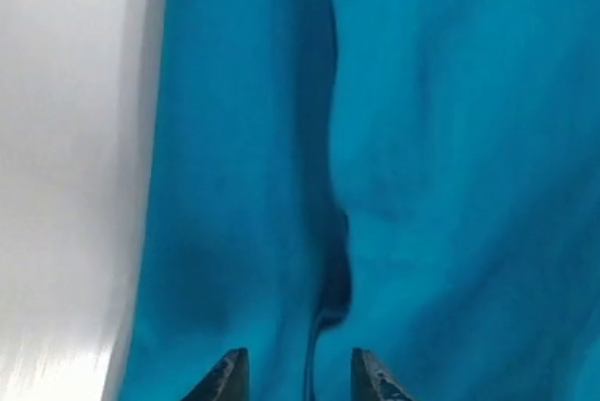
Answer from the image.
Does the teal cloth located at (451,131) lie closer than 1 in to the tips of the claw? Reply YES or NO.
=> NO
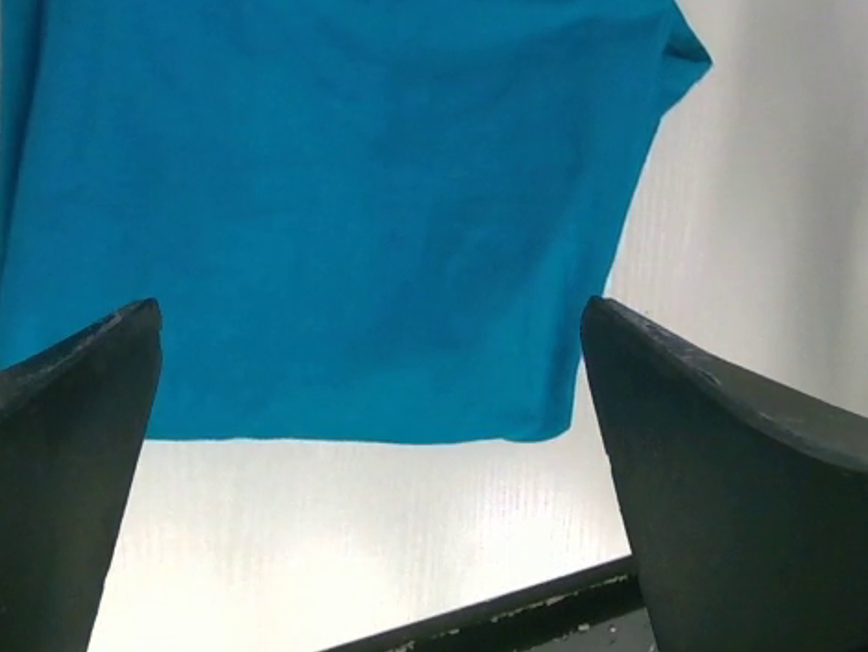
Does the cloth located at (346,69) lie closer than 3 in to the tips of the claw? Reply YES or NO.
=> NO
